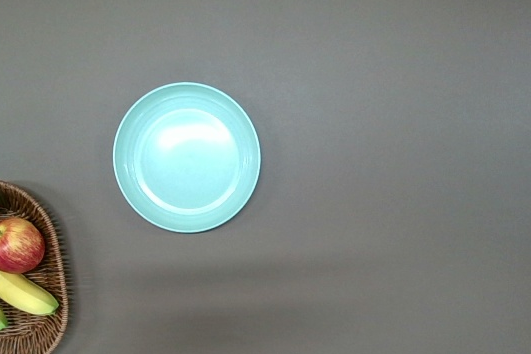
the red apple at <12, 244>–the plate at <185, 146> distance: 10.2 in
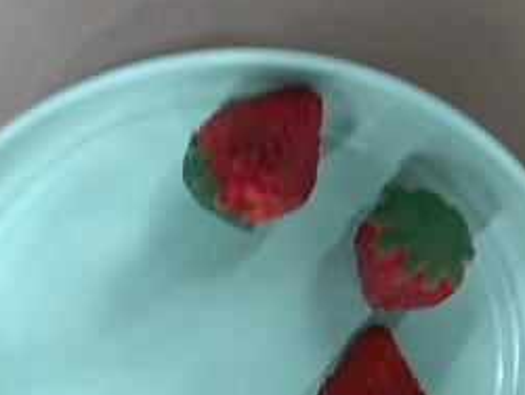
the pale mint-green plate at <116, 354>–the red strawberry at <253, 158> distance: 2.9 in
